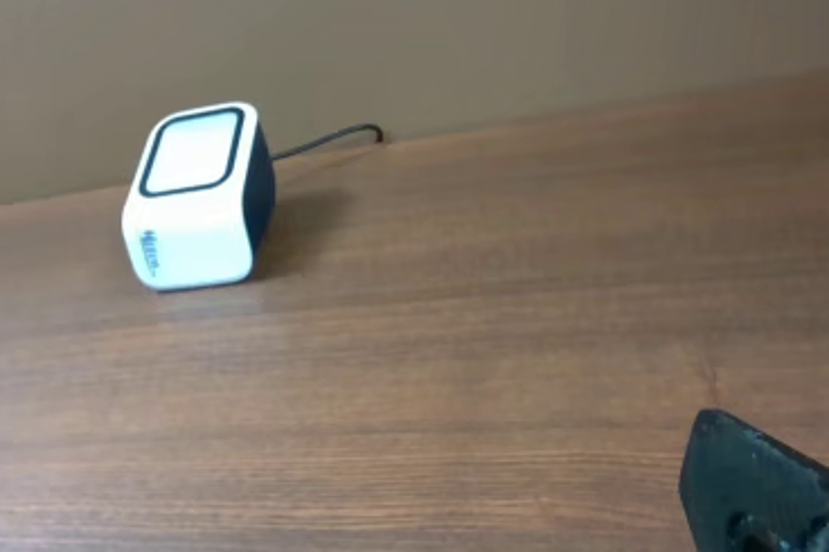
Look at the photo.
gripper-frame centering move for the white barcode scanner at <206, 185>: 9 cm to the left, then 14 cm down
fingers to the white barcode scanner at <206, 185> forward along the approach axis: 37 cm
